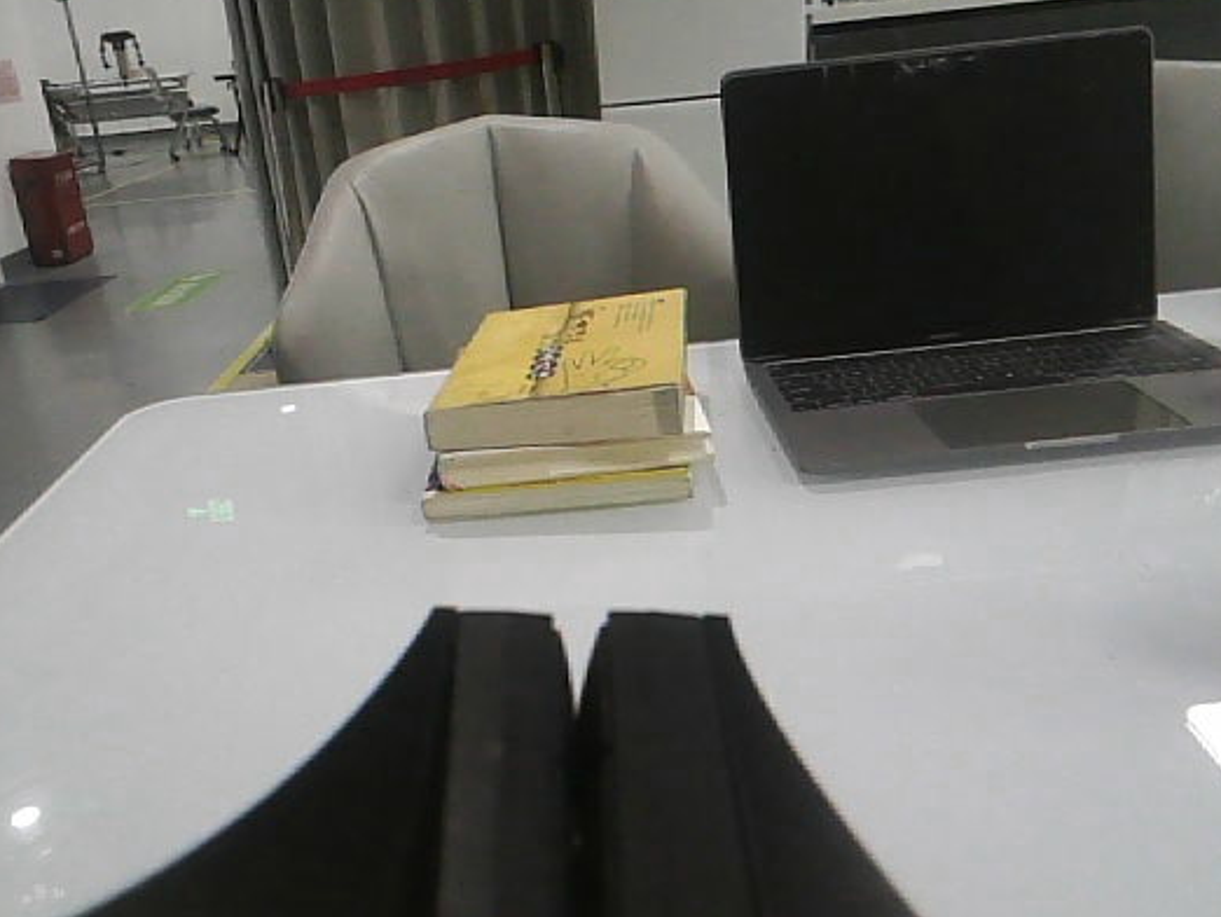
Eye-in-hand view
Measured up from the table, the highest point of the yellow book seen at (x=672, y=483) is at 0.015 m.
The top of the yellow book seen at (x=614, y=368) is 0.070 m above the table.
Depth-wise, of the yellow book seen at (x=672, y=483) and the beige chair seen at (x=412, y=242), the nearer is the yellow book.
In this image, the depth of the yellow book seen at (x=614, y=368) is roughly 0.657 m.
